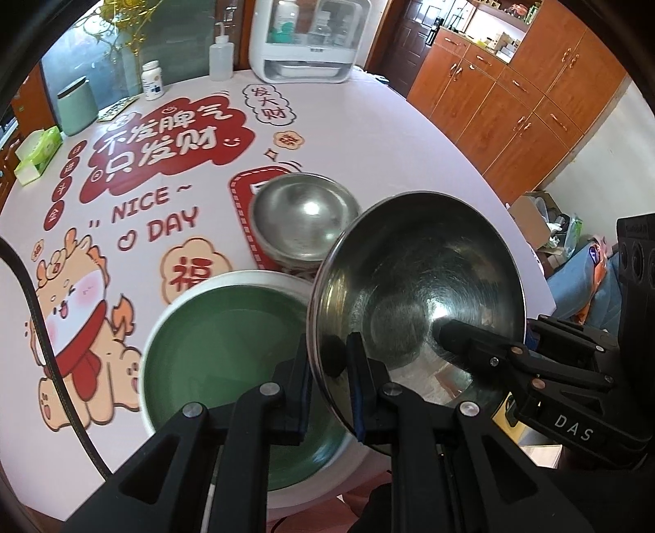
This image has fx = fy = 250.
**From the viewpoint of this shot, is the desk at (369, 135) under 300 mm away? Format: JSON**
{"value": false}

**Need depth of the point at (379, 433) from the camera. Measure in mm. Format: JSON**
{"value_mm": 64}

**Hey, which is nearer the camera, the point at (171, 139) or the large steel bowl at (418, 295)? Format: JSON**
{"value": "large steel bowl at (418, 295)"}

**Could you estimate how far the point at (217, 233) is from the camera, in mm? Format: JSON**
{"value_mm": 270}

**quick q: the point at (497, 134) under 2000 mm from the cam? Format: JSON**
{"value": true}

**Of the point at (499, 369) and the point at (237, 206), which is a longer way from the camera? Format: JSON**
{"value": "point at (237, 206)"}

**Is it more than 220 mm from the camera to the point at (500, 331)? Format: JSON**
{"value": false}

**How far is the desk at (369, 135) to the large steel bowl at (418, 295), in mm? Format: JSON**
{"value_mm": 397}

